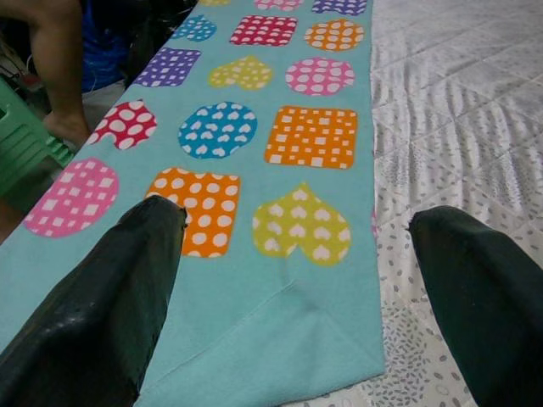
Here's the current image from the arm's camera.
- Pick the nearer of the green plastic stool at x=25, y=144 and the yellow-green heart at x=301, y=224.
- The yellow-green heart.
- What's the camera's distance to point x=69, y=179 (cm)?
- Around 51.1cm.
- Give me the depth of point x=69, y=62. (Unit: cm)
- Around 86.1cm.
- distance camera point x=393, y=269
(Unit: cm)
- Around 40.1cm.
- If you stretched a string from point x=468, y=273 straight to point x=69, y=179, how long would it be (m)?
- Around 0.557m.
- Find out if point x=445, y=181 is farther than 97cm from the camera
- No.
